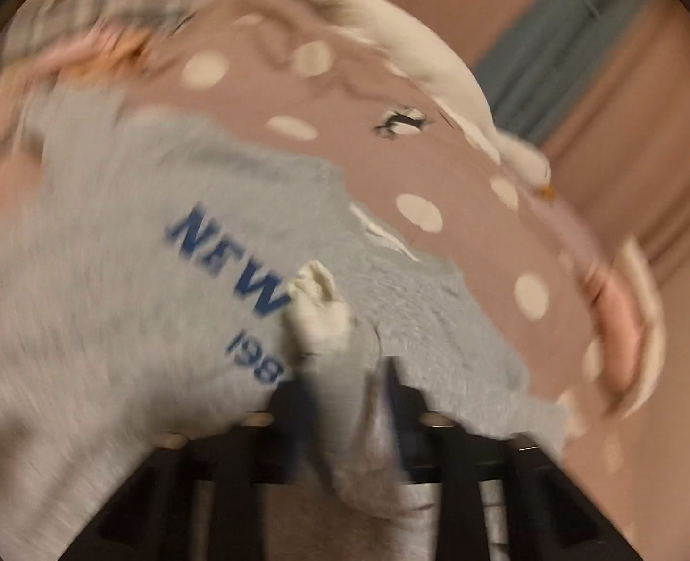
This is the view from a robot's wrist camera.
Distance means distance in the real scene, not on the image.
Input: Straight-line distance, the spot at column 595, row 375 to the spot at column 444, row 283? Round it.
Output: Around 36 centimetres.
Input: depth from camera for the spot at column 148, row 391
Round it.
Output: About 10 centimetres.
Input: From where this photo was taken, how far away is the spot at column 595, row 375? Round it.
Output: 33 centimetres from the camera.
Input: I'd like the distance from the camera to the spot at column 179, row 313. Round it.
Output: Somewhere near 14 centimetres.
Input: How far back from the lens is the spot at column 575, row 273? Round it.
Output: I'd estimate 41 centimetres.
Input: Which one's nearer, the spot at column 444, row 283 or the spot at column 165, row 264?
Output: The spot at column 165, row 264 is nearer the lens.
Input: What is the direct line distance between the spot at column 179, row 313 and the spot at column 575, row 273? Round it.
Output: About 58 centimetres, straight-line.
